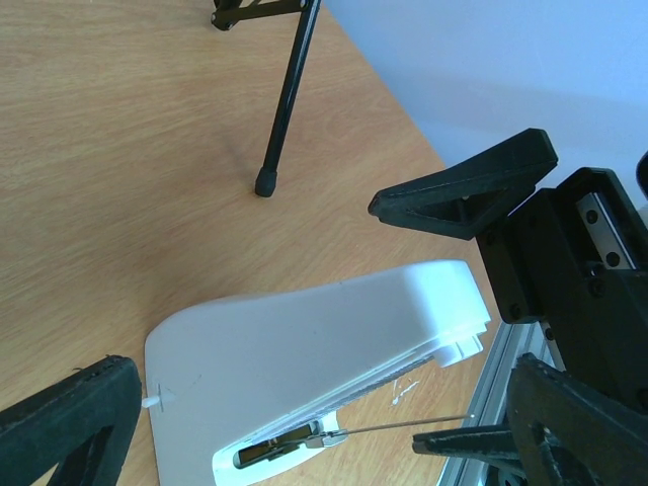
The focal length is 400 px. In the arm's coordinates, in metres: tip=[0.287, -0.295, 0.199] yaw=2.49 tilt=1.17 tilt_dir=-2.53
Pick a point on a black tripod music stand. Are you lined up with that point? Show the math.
Black tripod music stand: at (266, 184)
Where the gripper would land, going straight down: (129, 455)
Error right in the image ≈ 0.052 m
Error up in the image ≈ 0.219 m
Image right, in the arm's axes = (cos(yaw), sin(yaw)) = (cos(2.49), sin(2.49)) = (-0.795, 0.606)
Image up, in the arm's axes = (-sin(yaw), cos(yaw)) = (-0.606, -0.795)
Move = error right × image right + error up × image up = 0.052 × (-0.795, 0.606) + 0.219 × (-0.606, -0.795) = (-0.174, -0.143) m
Target = tip + move = (0.287, -0.295) + (-0.174, -0.143) = (0.113, -0.438) m
Distance to move = √((-0.174)² + (-0.143)²) = 0.225 m
Lined up (within 0.02 m)? 0.225 ≥ 0.02, so no
